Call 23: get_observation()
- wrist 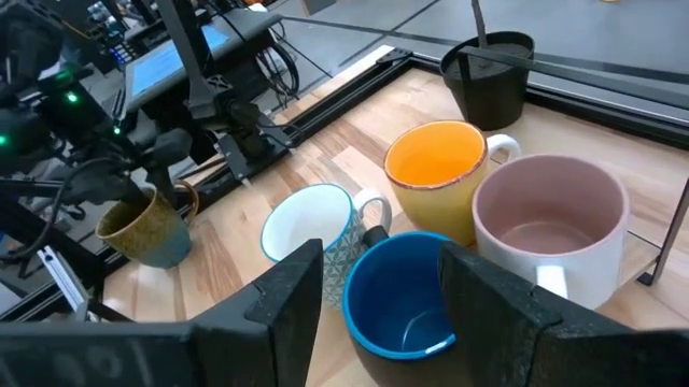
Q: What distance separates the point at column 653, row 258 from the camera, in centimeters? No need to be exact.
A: 28
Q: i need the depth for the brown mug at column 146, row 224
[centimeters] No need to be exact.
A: 54
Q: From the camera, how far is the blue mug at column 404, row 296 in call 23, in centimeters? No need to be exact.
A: 28
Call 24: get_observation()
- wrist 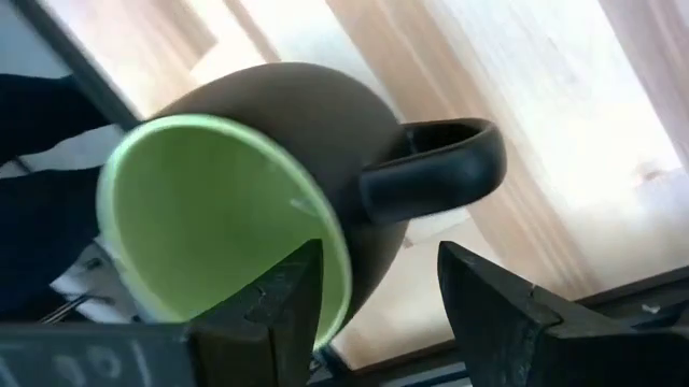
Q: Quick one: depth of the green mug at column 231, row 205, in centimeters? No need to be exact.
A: 13
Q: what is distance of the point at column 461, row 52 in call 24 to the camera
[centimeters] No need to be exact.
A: 14
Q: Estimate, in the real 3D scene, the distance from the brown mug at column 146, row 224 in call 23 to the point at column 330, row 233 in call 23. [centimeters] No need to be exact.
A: 39
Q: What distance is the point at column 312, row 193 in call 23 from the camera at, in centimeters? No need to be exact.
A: 33
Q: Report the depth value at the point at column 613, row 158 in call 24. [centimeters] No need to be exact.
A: 14
